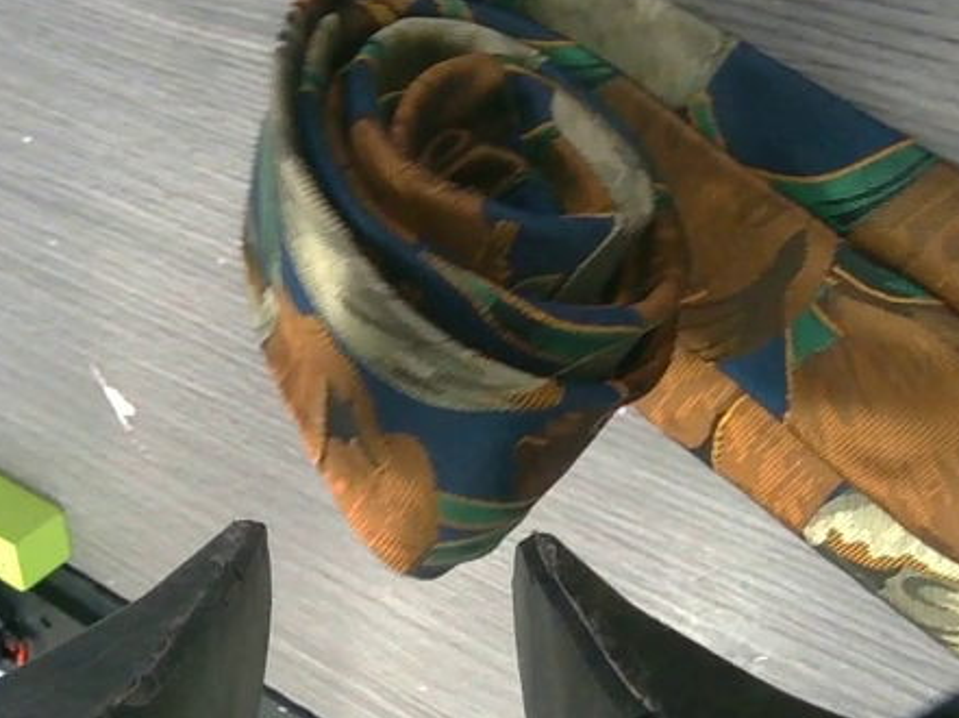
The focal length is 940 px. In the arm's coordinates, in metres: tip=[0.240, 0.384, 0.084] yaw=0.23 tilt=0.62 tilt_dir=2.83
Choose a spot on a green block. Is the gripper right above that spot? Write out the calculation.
Green block: at (14, 527)
Going straight down, the gripper lands at: (406, 532)
Offset right in the image: about -0.200 m
Offset up in the image: about -0.117 m
Image right, in the arm's axes = (cos(yaw), sin(yaw)) = (cos(0.23), sin(0.23)) = (0.974, 0.228)
Image up, in the arm's axes = (-sin(yaw), cos(yaw)) = (-0.228, 0.974)
Move = offset right * image right + offset up * image up = -0.200 * (0.974, 0.228) + (-0.117) * (-0.228, 0.974) = (-0.168, -0.160) m
Target = tip + move = (0.240, 0.384) + (-0.168, -0.160) = (0.072, 0.224) m
Distance to move = sqrt((-0.168)^2 + (-0.160)^2) = 0.232 m
Lined up (within 0.02 m)? 0.232 >= 0.02, so no
